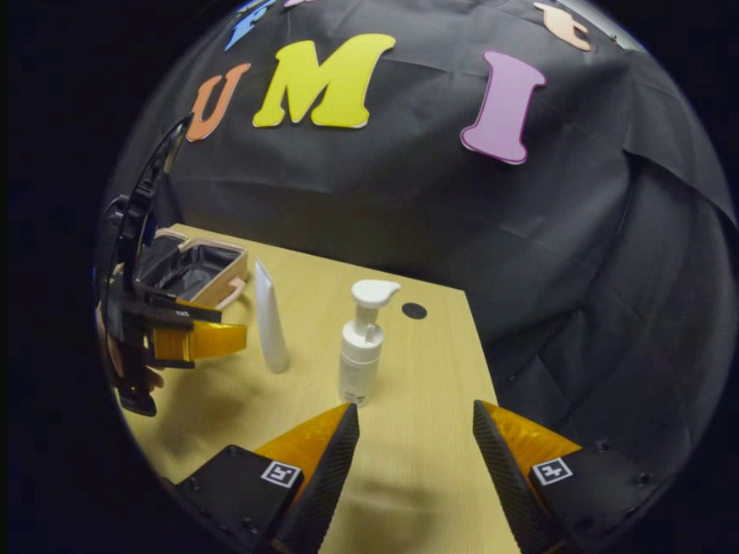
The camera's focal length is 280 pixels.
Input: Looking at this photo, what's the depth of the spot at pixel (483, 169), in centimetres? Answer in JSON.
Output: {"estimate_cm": 58}
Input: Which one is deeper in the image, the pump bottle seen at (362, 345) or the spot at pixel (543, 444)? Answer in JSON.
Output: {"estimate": "pump bottle seen at (362, 345)"}
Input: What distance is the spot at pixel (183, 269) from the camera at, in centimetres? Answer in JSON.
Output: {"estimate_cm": 56}
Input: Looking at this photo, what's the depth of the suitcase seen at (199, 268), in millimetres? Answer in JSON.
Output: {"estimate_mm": 564}
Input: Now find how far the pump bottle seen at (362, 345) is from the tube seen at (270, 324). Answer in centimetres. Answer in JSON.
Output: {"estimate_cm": 13}
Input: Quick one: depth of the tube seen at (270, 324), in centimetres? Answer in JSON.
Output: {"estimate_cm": 33}
